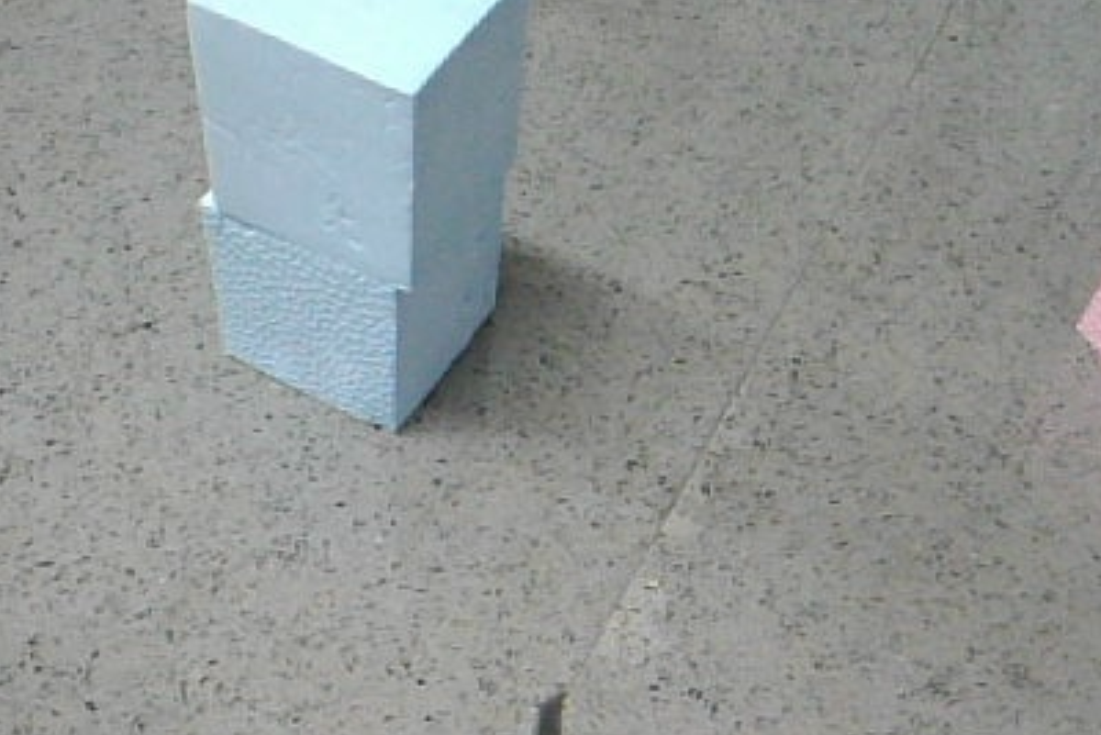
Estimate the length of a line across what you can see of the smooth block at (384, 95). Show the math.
Real size ~ 8.0 cm
Endpoints: (199, 83), (517, 105)
Size in the image = sqrt((517 - 199)**2 + (105 - 83)**2) = 319 px
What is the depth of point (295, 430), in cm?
39.0
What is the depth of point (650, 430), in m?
0.40
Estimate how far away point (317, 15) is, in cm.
30.5
